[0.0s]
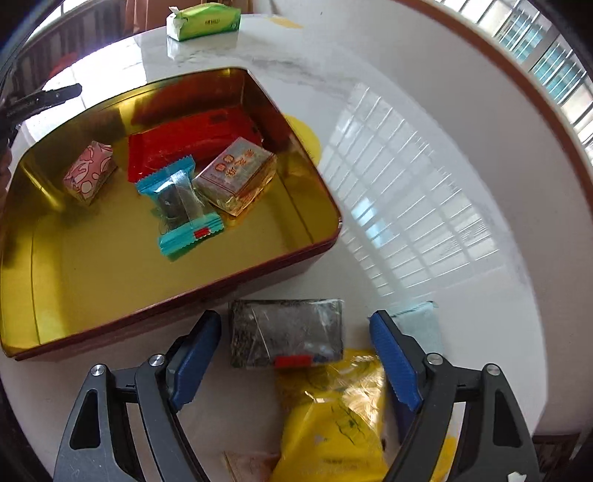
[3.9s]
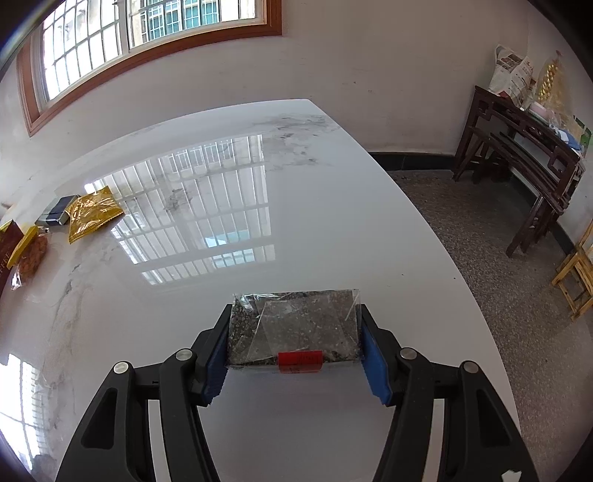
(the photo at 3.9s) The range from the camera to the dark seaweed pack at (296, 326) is 0.093 m.
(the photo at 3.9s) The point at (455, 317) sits 0.116 m from the camera.
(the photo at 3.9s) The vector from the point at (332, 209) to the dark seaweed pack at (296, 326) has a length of 0.114 m.
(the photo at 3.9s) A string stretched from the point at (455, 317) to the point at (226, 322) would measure 0.136 m.
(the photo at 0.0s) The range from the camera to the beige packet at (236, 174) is 0.134 m.
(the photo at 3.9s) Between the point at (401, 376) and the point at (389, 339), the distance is 0.019 m.
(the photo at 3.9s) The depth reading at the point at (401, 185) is 1.309 m.
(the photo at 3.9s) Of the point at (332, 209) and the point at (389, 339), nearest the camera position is the point at (389, 339).
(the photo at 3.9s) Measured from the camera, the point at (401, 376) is 0.066 m away.
